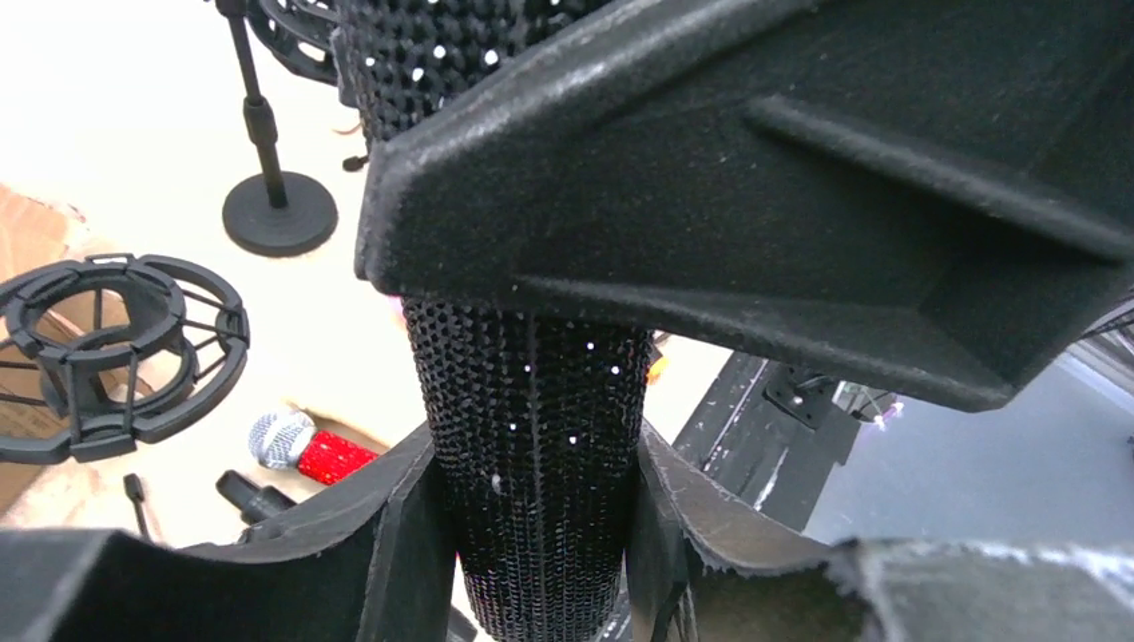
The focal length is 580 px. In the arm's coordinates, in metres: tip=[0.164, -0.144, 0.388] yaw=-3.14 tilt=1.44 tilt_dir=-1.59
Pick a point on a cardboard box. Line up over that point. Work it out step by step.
Cardboard box: pixel (44, 234)
Where the gripper would land: (457, 618)
Offset right in the image ≈ -0.304 m
Offset up in the image ≈ 0.196 m
Image right, in the arm's axes = (cos(yaw), sin(yaw)) = (cos(-3.14), sin(-3.14)) = (-1.000, -0.002)
Image up, in the arm's axes = (-sin(yaw), cos(yaw)) = (0.002, -1.000)
Move = offset right * image right + offset up * image up = -0.304 * (-1.000, -0.002) + 0.196 * (0.002, -1.000) = (0.304, -0.195) m
New position = tip + move = (0.164, -0.144) + (0.304, -0.195) = (0.468, -0.339) m
Length of the move = sqrt(0.304^2 + (-0.195)^2) = 0.361 m
Lined up before moving (within 0.02 m)? 0.361 >= 0.02, so no
